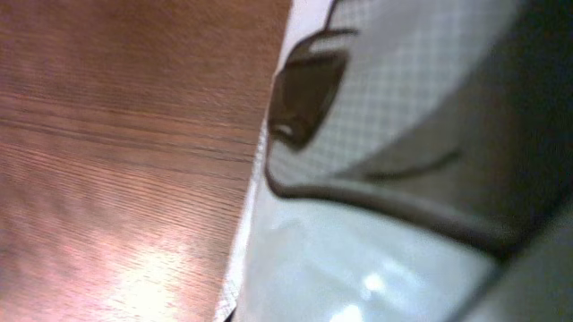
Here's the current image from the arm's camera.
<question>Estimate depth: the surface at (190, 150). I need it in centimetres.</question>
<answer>17 centimetres.</answer>
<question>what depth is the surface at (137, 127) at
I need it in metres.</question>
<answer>0.17 metres.</answer>
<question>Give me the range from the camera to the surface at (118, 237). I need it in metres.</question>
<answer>0.19 metres.</answer>
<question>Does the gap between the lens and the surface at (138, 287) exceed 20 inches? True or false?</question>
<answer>False.</answer>
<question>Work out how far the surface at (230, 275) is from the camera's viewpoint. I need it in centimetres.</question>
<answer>17 centimetres.</answer>
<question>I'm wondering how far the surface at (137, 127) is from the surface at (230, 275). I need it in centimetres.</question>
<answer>10 centimetres.</answer>
